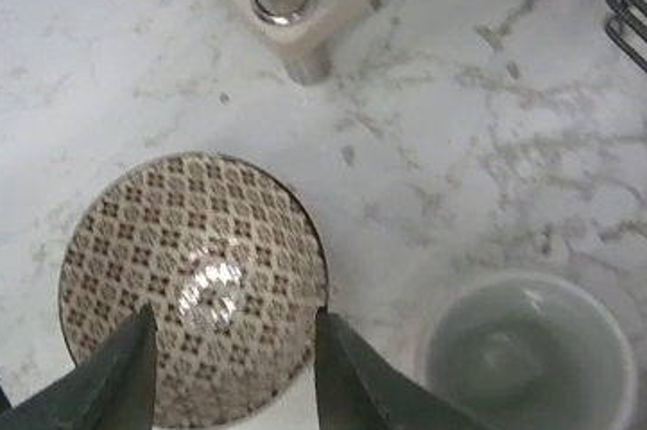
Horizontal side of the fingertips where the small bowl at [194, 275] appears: left
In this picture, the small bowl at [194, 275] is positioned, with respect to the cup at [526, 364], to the left.
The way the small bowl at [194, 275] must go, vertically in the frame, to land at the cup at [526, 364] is down.
